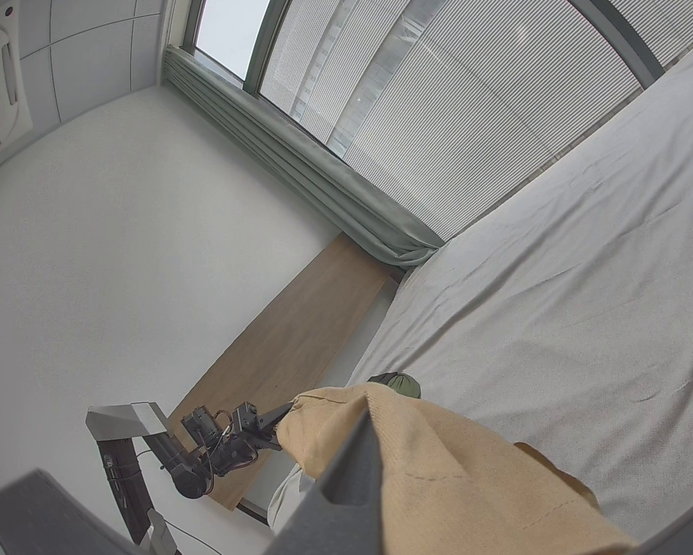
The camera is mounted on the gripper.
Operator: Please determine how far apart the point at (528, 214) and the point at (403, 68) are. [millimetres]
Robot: 908 millimetres
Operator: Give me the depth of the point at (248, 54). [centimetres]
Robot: 131.8 centimetres
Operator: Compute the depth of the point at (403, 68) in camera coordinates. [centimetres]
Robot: 96.8 centimetres
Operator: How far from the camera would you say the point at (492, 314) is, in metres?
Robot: 0.527 metres
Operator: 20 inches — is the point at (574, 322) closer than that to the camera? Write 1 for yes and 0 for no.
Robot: 1
